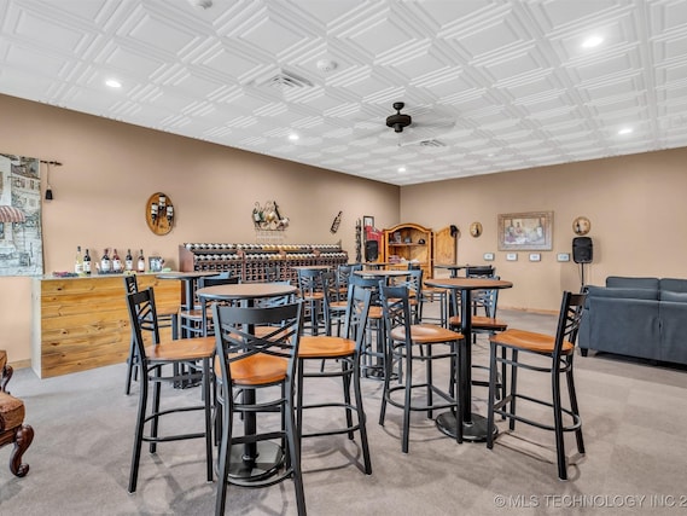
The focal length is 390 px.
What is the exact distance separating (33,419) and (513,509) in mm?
3410

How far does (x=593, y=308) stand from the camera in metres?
4.71

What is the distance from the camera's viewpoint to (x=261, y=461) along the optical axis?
230cm

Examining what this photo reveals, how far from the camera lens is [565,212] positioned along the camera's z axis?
7983 mm

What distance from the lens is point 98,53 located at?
326 cm

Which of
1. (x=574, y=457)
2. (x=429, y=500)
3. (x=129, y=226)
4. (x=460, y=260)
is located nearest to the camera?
(x=429, y=500)

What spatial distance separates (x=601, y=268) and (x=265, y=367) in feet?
25.3

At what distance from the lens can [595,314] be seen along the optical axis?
4710 mm

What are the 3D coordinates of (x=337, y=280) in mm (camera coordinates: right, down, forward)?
(-85, 296, 4993)

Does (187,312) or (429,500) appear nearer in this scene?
(429,500)

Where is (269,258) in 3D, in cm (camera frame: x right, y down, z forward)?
(-123, 0, 639)

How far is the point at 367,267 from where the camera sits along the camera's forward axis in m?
9.26

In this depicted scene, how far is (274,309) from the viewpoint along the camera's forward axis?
5.77 feet

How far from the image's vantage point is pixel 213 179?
244 inches

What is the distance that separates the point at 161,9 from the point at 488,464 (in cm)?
371

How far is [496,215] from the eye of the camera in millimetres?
8817

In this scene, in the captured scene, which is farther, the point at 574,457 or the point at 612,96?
the point at 612,96

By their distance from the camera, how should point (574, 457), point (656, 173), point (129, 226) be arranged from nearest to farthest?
point (574, 457) < point (129, 226) < point (656, 173)

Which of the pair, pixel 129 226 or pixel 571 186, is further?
pixel 571 186

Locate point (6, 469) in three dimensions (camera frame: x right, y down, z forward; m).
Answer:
(-2.02, 1.27, 2.24)

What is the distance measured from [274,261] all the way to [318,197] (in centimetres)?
214

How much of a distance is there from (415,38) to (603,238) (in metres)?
6.36

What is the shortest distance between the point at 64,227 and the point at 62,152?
903mm
